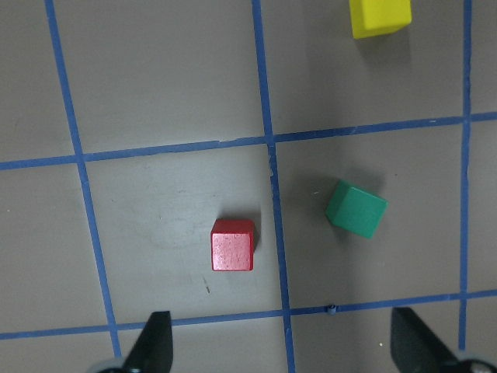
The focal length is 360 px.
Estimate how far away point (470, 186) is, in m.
0.458
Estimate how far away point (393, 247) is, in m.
0.474
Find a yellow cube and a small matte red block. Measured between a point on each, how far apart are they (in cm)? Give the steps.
Yellow cube: pixel (375, 17), depth ≈ 37.1 cm
Small matte red block: pixel (231, 236), depth ≈ 41.8 cm
Offset across the image ≈ 27.7 cm
Depth offset = 41.8 - 37.1 = 4.7 cm
Straight-line distance = √(offset across the image² + depth offset²) = √(27.7² + 4.7²) = 28.1 cm
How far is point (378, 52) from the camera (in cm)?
42.5
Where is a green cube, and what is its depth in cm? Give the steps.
Location: (354, 210)
Edges: (331, 198), (379, 221)
Span in the image = √((379 - 331)² + (221 - 198)²) = 53 px
Physical span ≈ 6.3 cm
Depth = focal length × physical span / span in the image = 360 × 6.3 / 53 = 42.8 cm
